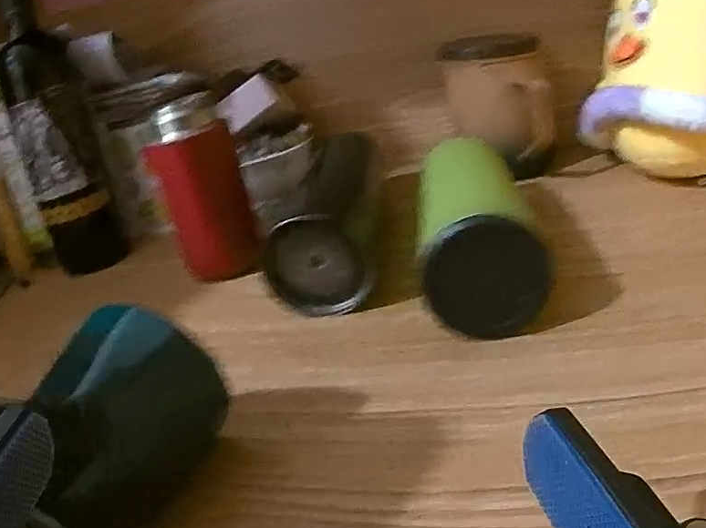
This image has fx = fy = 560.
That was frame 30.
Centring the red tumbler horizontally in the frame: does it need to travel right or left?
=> Right.
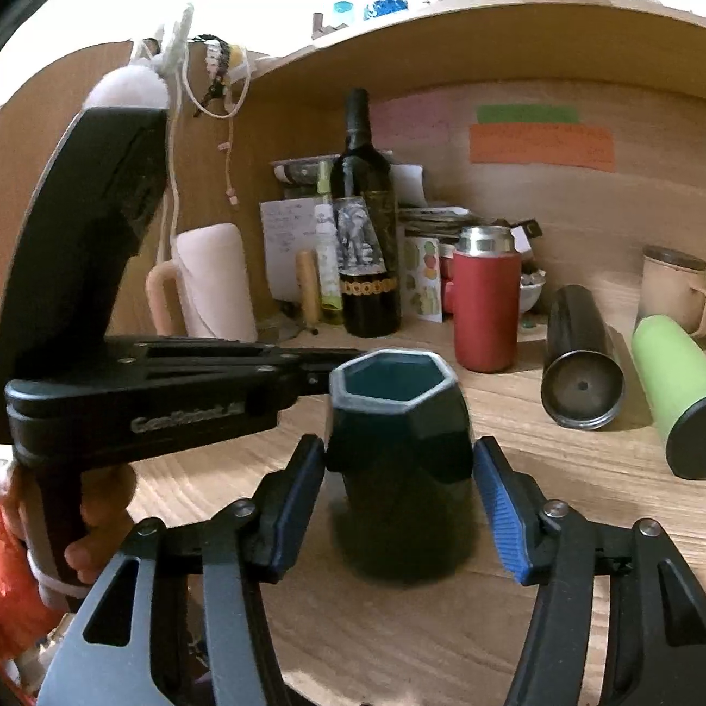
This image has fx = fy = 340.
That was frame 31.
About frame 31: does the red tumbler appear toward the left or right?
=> Right.
